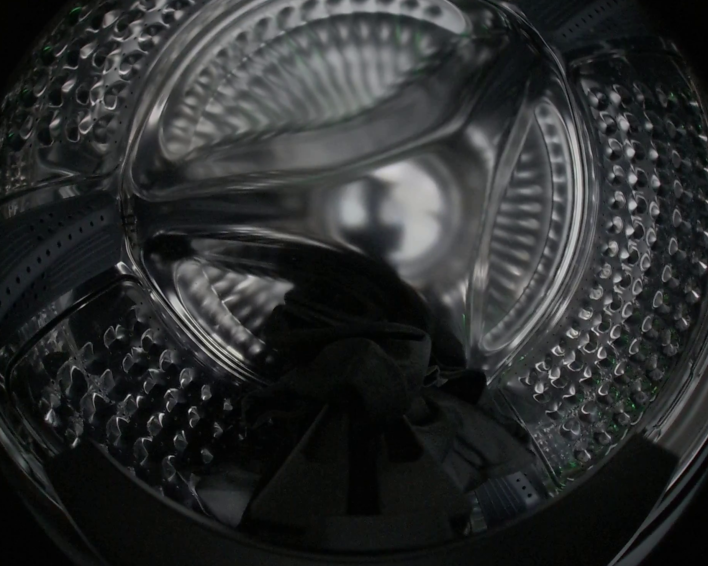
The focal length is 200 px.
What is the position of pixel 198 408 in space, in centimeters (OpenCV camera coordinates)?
(-15.8, 12.7, 14.7)

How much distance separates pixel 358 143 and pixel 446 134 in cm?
5.6

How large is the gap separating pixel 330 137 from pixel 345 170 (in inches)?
0.85

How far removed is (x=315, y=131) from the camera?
9.7cm

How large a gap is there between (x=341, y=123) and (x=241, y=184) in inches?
2.91

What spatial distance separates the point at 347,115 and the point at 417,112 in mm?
40

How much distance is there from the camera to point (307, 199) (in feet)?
0.384

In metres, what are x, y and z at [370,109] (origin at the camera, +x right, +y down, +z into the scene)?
(0.009, -0.097, 0.089)

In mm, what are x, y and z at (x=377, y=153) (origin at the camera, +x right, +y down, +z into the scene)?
(13, -74, 101)

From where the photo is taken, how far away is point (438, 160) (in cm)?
10.6

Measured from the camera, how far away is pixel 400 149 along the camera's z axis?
0.101 meters

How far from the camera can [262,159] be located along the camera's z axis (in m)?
0.106

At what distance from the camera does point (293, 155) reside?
0.104m

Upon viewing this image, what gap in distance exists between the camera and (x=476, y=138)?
0.099 meters

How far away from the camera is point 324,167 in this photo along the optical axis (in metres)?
0.106

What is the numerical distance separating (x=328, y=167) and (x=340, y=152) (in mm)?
11

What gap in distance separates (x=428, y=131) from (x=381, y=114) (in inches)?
1.14

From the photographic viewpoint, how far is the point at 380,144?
9.8 cm
